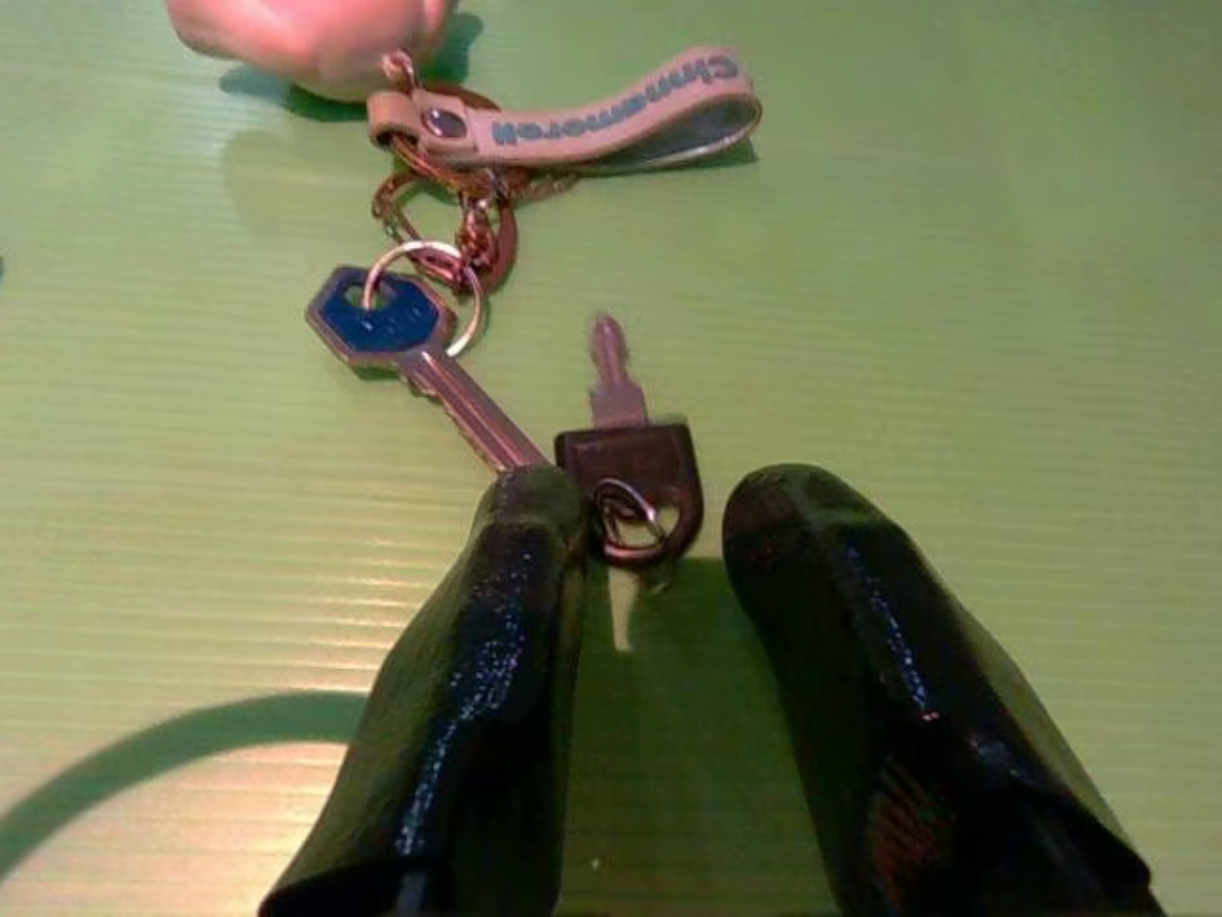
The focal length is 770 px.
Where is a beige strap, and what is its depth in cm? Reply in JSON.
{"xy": [694, 106], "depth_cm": 13.8}
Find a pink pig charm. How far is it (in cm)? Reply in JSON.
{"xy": [325, 46], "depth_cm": 13.5}
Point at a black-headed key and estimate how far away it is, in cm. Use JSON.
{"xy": [634, 467], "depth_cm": 11.2}
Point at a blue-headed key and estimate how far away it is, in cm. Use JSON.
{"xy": [401, 335], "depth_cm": 12.1}
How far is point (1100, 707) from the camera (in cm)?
10.6
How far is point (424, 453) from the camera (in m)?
0.117
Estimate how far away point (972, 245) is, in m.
0.151
